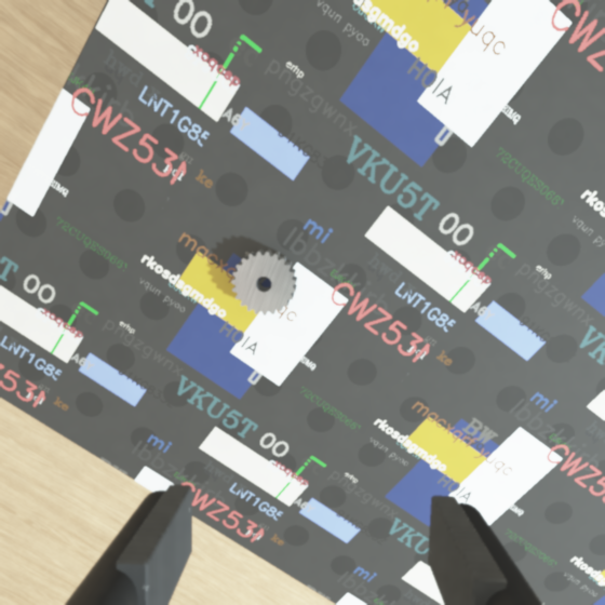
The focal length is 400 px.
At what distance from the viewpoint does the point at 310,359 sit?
0.965 ft

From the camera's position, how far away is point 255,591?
127.3 centimetres

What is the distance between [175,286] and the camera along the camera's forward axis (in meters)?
0.284

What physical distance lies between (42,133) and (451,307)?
298mm

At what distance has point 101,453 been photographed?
0.323 metres

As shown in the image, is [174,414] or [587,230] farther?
[174,414]

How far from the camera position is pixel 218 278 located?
0.922ft

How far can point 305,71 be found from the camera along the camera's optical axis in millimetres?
245

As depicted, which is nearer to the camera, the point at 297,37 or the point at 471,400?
the point at 297,37

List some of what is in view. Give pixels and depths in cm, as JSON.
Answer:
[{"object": "gear", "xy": [260, 293], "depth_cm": 26.8}]

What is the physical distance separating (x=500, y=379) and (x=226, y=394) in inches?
8.06

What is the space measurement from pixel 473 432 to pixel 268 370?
0.164 metres

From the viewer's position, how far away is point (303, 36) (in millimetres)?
240

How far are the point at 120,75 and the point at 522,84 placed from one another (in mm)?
248

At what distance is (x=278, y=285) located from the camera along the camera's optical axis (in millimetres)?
266

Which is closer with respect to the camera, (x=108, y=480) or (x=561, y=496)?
(x=561, y=496)

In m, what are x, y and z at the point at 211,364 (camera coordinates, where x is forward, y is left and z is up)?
(0.299, 0.069, -0.047)

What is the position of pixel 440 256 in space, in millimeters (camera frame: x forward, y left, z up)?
(271, -94, 31)
